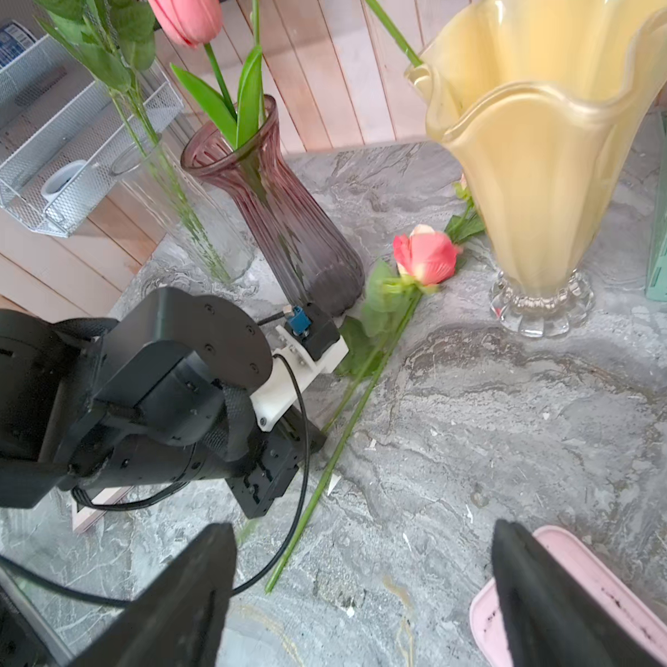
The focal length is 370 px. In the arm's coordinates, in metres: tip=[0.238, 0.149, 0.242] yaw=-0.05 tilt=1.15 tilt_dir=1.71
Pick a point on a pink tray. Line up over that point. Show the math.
Pink tray: pixel (604, 587)
Going straight down, the gripper lands at: (484, 598)
Offset right in the picture ≈ 0.073 m
Offset up in the picture ≈ 0.005 m
Picture right, in the arm's axes = (cos(yaw), sin(yaw)) = (cos(-0.05), sin(-0.05)) = (0.999, -0.050)
Picture up, in the arm's axes = (-sin(yaw), cos(yaw)) = (0.050, 0.999)
Move = offset right × picture right + offset up × picture up = 0.073 × (0.999, -0.050) + 0.005 × (0.050, 0.999) = (0.073, 0.001) m
New position = tip + move = (0.238, 0.149) + (0.073, 0.001) = (0.311, 0.150) m
Length of the move = √(0.073² + 0.001²) = 0.073 m
Already lined up (within 0.02 m)? 0.073 ≥ 0.02, so no
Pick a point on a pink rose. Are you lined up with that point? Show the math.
Pink rose: pixel (426, 253)
Going straight down, the gripper lands at: (484, 598)
Offset right in the picture ≈ -0.005 m
Offset up in the picture ≈ 0.271 m
Picture right, in the arm's axes = (cos(yaw), sin(yaw)) = (cos(-0.05), sin(-0.05)) = (0.999, -0.050)
Picture up, in the arm's axes = (-sin(yaw), cos(yaw)) = (0.050, 0.999)
Move = offset right × picture right + offset up × picture up = -0.005 × (0.999, -0.050) + 0.271 × (0.050, 0.999) = (0.009, 0.271) m
New position = tip + move = (0.238, 0.149) + (0.009, 0.271) = (0.247, 0.420) m
Length of the move = √(0.009² + 0.271²) = 0.271 m
Lined up (within 0.02 m)? 0.271 ≥ 0.02, so no
